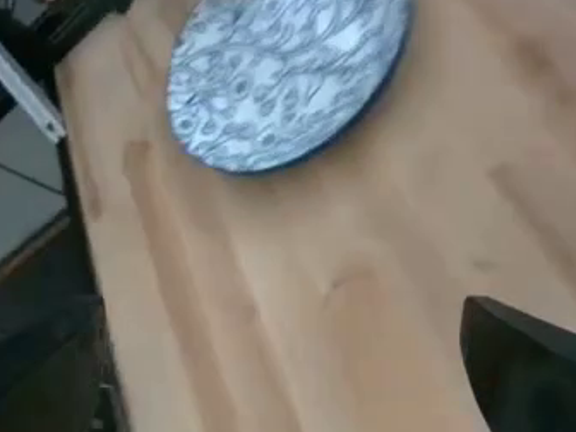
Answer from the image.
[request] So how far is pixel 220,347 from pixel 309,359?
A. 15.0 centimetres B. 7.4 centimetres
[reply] B
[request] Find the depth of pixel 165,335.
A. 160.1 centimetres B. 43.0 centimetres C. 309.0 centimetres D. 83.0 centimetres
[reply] B
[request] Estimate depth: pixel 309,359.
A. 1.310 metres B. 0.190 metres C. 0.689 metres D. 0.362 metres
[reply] D
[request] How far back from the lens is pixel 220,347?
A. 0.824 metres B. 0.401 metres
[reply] B
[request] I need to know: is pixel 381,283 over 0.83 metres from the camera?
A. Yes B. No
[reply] B
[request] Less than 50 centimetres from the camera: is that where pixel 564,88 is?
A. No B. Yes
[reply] B
